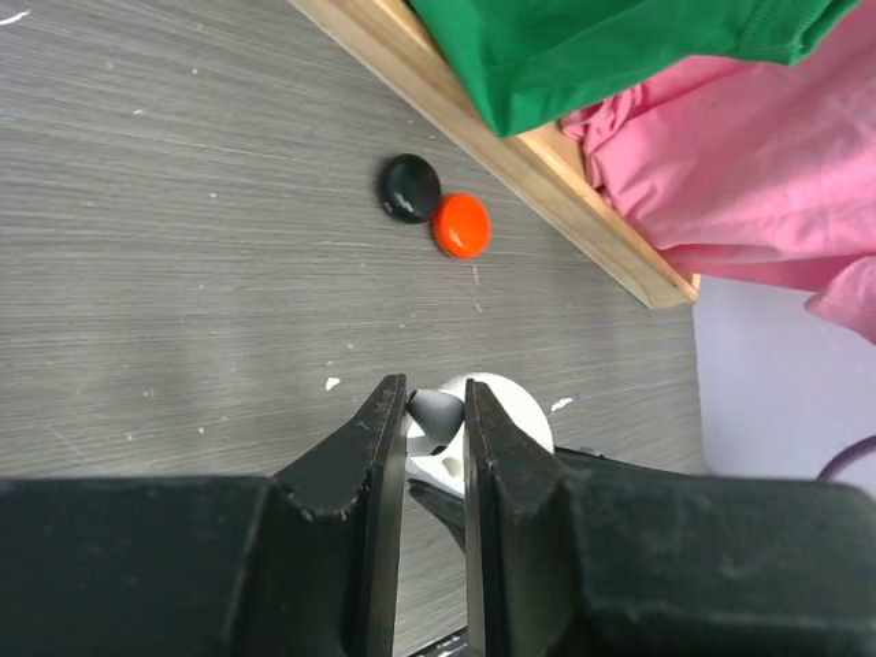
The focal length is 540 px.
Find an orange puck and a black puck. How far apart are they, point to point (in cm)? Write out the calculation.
Orange puck: pixel (460, 225), depth ≈ 39.6 cm
Black puck: pixel (408, 185), depth ≈ 36.8 cm
Gap in the image plane ≈ 4.3 cm
Depth gap = 39.6 − 36.8 = 2.8 cm
Total distance = √(gap in the image plane² + depth gap²) = √(4.3² + 2.8²) = 5.1 cm
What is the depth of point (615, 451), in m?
0.540
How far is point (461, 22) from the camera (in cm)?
34.0
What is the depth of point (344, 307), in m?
0.349
